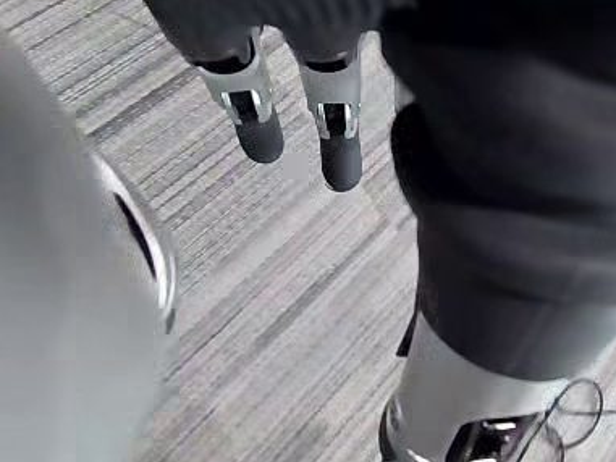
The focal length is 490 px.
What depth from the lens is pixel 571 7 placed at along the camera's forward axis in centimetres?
7.2

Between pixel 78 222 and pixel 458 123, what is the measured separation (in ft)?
0.319

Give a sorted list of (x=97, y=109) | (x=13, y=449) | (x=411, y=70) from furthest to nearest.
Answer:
(x=97, y=109) > (x=13, y=449) > (x=411, y=70)

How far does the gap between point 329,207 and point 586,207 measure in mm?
539

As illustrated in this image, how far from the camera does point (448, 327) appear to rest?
0.135 m

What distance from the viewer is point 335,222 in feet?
2.062

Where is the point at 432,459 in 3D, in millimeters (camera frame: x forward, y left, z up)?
(187, -50, -92)

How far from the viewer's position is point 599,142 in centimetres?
8.0

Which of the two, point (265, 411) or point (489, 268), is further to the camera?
point (265, 411)

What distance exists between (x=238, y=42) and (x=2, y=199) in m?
0.061

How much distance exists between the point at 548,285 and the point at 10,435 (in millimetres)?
120

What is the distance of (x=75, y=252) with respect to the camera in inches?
5.14

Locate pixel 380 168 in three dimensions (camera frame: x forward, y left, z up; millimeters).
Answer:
(660, -99, 85)

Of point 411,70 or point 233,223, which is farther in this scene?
point 233,223

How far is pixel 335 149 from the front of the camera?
21.4cm

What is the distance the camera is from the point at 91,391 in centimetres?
13.5

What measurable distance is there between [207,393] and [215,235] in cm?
17.6

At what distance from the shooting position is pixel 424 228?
0.101m

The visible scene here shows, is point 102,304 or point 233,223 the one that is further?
point 233,223

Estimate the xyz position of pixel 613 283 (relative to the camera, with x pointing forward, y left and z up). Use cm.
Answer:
(9.8, -6.8, -1.2)

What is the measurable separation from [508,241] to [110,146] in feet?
1.698

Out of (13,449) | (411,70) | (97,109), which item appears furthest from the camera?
(97,109)

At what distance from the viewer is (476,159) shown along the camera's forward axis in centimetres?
8.6
